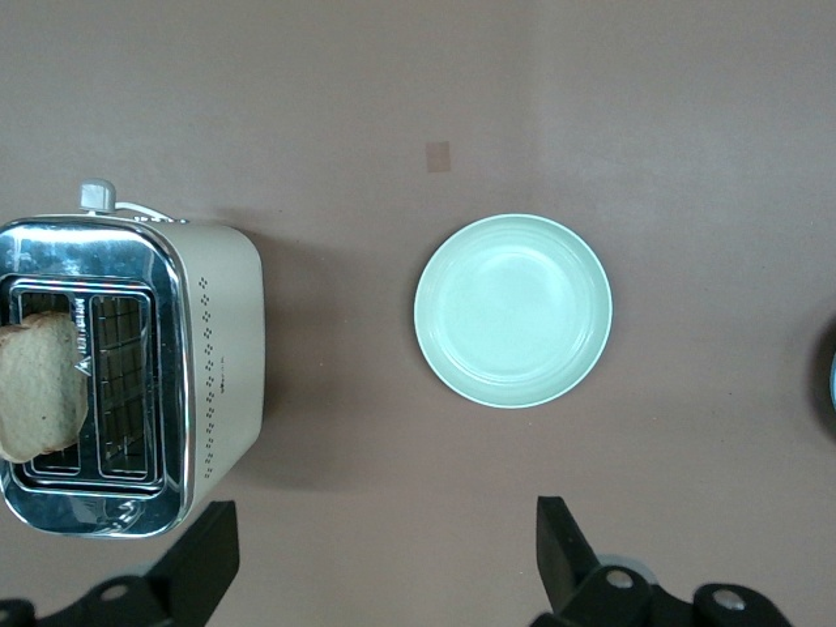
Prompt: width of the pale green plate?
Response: around 20.1 centimetres

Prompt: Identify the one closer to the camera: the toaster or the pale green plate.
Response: the toaster

